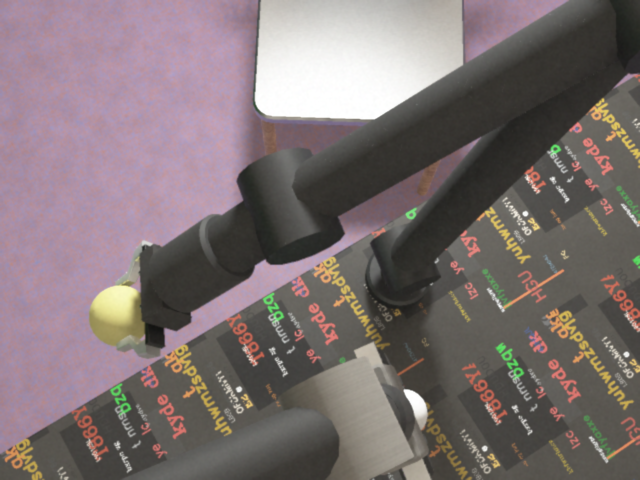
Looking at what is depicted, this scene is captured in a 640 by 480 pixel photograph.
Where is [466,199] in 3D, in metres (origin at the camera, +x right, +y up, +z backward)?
(0.139, 0.038, -0.780)

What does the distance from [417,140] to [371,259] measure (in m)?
0.509

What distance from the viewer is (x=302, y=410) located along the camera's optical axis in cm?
44.6

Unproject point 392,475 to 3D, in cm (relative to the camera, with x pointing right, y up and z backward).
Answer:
(9.1, -29.6, -103.4)

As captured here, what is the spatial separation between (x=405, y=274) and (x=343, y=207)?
37.1cm

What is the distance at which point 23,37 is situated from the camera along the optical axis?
222.4 centimetres

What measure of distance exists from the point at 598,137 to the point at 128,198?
128.8 centimetres

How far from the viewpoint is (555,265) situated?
3.653ft

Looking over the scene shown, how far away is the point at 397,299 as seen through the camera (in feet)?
3.481

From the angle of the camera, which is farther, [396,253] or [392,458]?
[396,253]

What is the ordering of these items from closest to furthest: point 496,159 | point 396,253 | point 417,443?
1. point 417,443
2. point 496,159
3. point 396,253

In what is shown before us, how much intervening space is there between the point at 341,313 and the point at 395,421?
2.073 feet

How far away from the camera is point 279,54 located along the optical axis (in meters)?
1.711

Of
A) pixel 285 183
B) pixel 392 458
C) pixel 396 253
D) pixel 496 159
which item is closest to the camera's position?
pixel 392 458

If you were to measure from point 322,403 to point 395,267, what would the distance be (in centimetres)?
54.7

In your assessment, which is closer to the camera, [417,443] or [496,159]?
[417,443]

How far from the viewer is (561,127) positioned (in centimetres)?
63.5

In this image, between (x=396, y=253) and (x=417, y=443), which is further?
(x=396, y=253)

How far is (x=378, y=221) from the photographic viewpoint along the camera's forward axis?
2096 mm

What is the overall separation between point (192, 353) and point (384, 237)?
29.8cm

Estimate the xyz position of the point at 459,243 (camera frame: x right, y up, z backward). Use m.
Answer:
(0.190, -0.005, -1.120)

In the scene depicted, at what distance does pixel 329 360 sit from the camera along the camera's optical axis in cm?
107.3

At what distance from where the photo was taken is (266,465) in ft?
1.363
